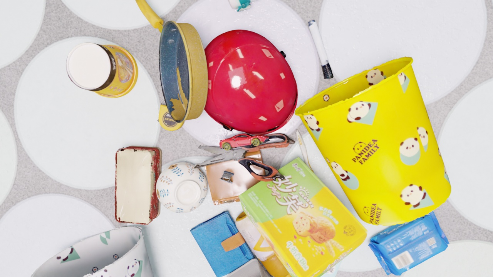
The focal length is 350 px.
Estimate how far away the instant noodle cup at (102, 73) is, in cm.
74.9
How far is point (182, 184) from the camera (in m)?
0.737
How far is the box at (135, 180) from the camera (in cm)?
78.6
